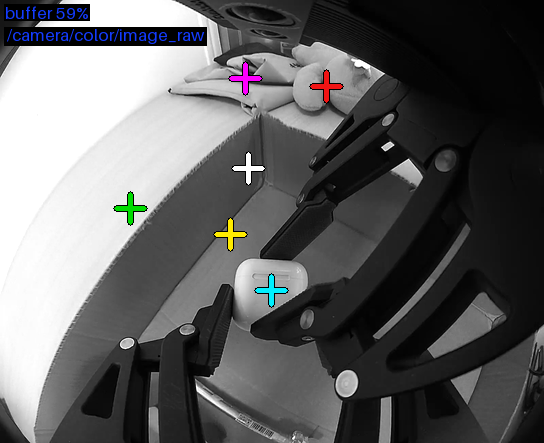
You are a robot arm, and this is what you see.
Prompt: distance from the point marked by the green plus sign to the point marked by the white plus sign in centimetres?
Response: Around 17.4 cm.

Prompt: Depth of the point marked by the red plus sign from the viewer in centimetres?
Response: Roughly 27.3 cm from the viewpoint.

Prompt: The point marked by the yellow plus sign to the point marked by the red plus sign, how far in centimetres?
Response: They're about 29.0 cm apart.

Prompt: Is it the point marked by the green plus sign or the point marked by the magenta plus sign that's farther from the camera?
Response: It would be the point marked by the magenta plus sign.

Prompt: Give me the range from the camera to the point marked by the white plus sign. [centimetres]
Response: About 18.3 cm from the camera.

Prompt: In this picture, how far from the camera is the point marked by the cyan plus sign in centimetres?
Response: The depth is 10.6 cm.

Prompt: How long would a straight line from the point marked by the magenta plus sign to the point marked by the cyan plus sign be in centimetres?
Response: Somewhere around 42.7 cm.

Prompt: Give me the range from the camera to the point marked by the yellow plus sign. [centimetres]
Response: The point marked by the yellow plus sign sits about 19.4 cm away.

